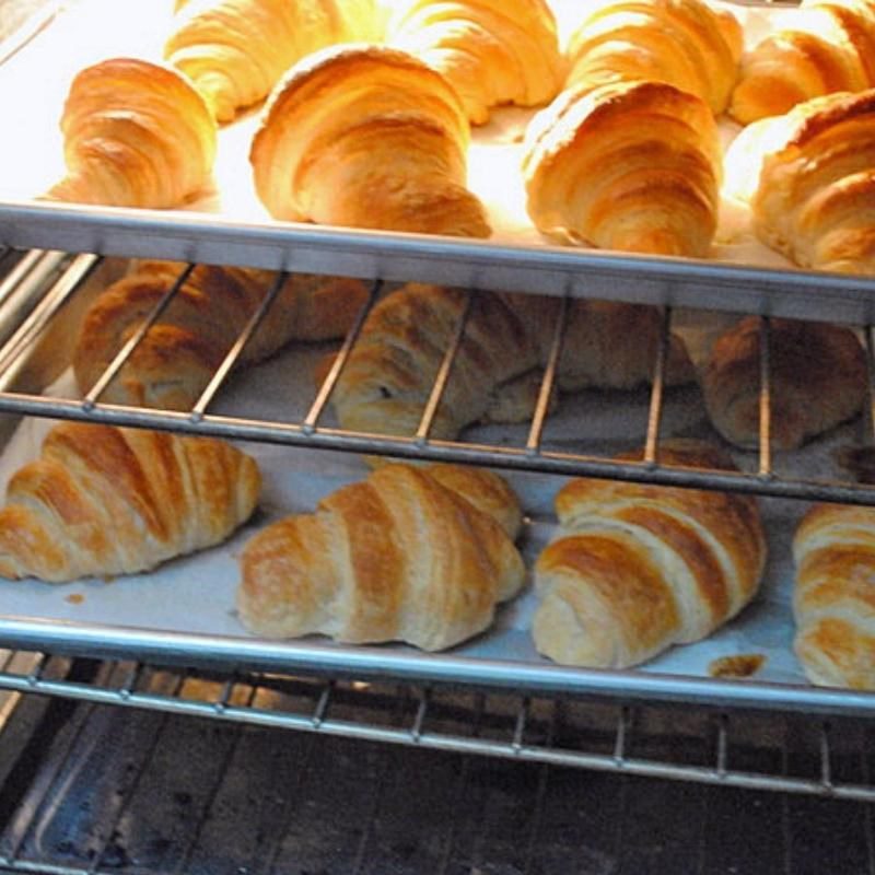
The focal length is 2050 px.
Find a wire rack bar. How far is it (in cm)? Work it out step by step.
Position in the image: (548, 378)
Edges: (532, 453), (567, 296)
Apparent size = sqrt((567 - 532)^2 + (453 - 296)^2) = 161 px
Physical size: about 5.2 cm
Depth = focal length * physical size / apparent size = 2050 * 5.2 / 161 = 66.2 cm
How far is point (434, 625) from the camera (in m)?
0.703
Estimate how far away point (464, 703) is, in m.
0.845
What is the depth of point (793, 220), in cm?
72.8
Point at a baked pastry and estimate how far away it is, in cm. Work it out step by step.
Position in the image: (489, 359)
Edges: (338, 378), (676, 339)
Apparent size = sqrt((676 - 338)^2 + (378 - 339)^2) = 340 px
Physical size: about 12.9 cm
Depth = focal length * physical size / apparent size = 2050 * 12.9 / 340 = 77.8 cm
